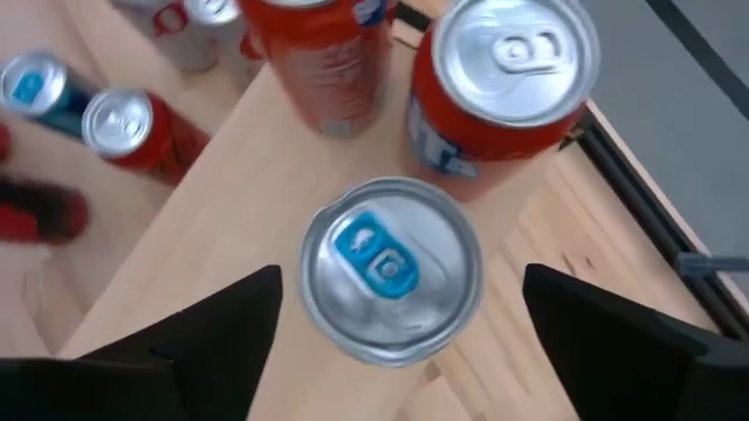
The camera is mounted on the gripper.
<question>From the camera's view, does the silver can at pixel (232, 39) add to the count of things on the gripper's right side?</question>
<answer>no</answer>
<question>After rotating the photo 90 degrees counterclockwise, is the silver can at pixel (232, 39) higher or lower than the silver-and-blue can at pixel (48, 92)?</question>
<answer>higher</answer>
